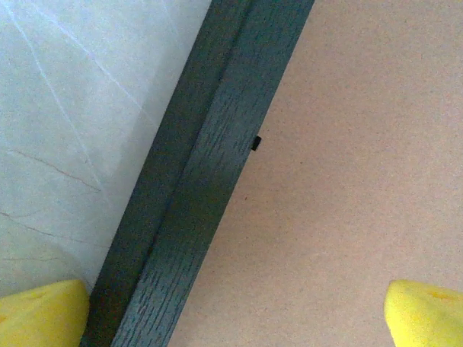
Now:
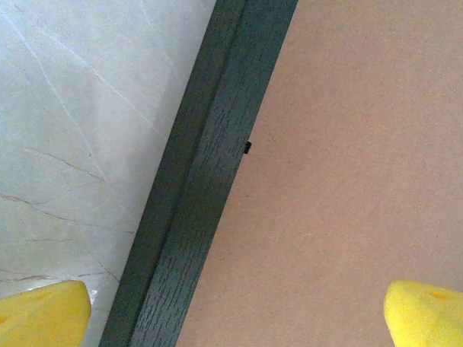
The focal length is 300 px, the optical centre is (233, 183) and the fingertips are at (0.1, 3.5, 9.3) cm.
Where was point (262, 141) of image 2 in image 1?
[272, 136]
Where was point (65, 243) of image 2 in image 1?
[50, 263]
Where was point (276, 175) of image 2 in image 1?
[285, 177]
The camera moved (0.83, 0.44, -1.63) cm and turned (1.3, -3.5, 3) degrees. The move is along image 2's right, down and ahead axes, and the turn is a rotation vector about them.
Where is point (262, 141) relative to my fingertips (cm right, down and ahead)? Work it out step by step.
Match in image 1: (272, 136)
Lens distortion: small
Without the rotation = (272, 136) rotated by (-1.3, 3.5, -3) degrees = (288, 140)
Disparity in x = 288 − 262 = 26 px
Pixels from centre = 288 − 233 = 55 px
Depth = (focal length × move right − pixels from centre × move ahead) ÷ disparity = (300 × 0.83 − 55 × (-1.63)) ÷ 26 = (249 − (-89.65)) ÷ 26 = 338.65 ÷ 26 = 13.0 cm
Right of the camera = (x − centre x) × depth ÷ focal length = (262 − 233) × 13.0 ÷ 300 = 1.3 cm
Down from the camera = (y − centre y) × depth ÷ focal length = (141 − 183) × 13.0 ÷ 300 = -1.8 cm
Offset = (right, down, depth) − fingertips = (1.3, -1.8, 13.0) − (0.1, 3.5, 9.3) = (1.2, -5.3, 3.7) cm
Between the fingers? no
